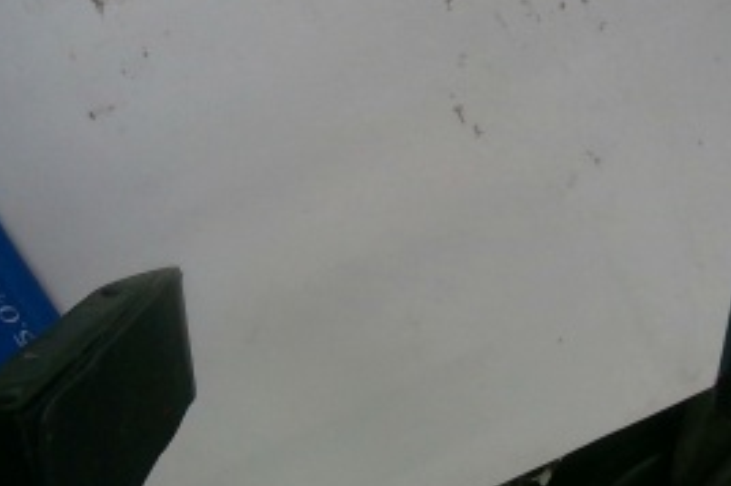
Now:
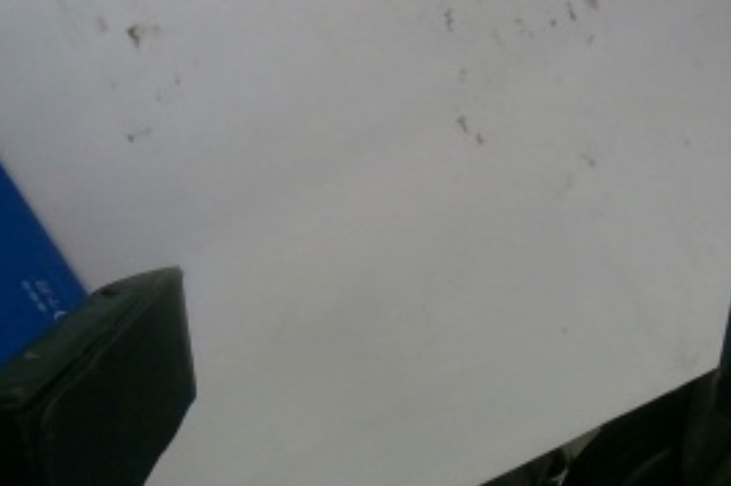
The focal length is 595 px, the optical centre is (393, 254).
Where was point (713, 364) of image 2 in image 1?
[714, 377]
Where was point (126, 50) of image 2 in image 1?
[88, 16]
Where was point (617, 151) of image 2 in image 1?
[625, 149]
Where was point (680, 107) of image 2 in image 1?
[695, 104]
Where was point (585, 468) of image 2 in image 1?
[569, 472]
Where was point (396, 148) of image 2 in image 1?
[386, 137]
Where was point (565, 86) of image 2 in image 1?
[573, 75]
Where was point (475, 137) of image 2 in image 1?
[473, 129]
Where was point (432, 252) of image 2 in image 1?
[421, 252]
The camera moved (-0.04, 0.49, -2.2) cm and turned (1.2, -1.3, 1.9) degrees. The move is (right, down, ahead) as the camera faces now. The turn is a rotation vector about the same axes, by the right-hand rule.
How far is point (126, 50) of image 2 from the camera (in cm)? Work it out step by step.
In image 1: (88, 16)
Lens distortion: small
Without the rotation = (88, 16) rotated by (-1.2, 1.3, -1.9) degrees = (100, 43)
Disparity in x = 100 - 126 = -26 px
Pixels from centre = 100 - 393 = -293 px
Depth = (focal length × move right - pixels from centre × move ahead) / disparity = (595 × (-0.04) - (-293) × (-2.2)) / (-26) = (-23.8 - 644.6) / (-26) = -668.4 / (-26) = 25.7 cm
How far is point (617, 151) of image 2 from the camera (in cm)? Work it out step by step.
In image 1: (625, 149)
Lens distortion: small
Without the rotation = (625, 149) rotated by (-1.2, 1.3, -1.9) degrees = (636, 153)
Disparity in x = 636 - 617 = 19 px
Pixels from centre = 636 - 393 = 243 px
Depth = (focal length × move right - pixels from centre × move ahead) / disparity = (595 × (-0.04) - 243 × (-2.2)) / 19 = (-23.8 - (-534.6)) / 19 = 510.8 / 19 = 26.9 cm
